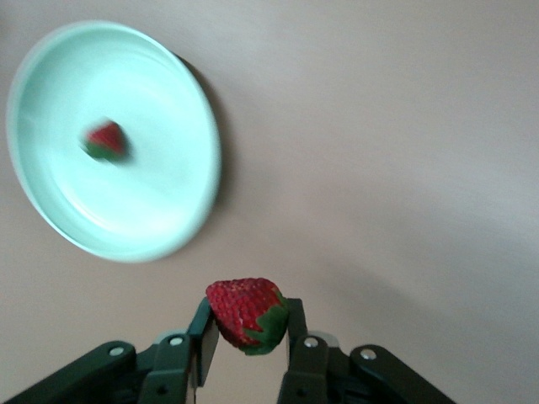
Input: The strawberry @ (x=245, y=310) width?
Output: About 3.0 centimetres
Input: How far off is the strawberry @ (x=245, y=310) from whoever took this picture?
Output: About 12.9 centimetres
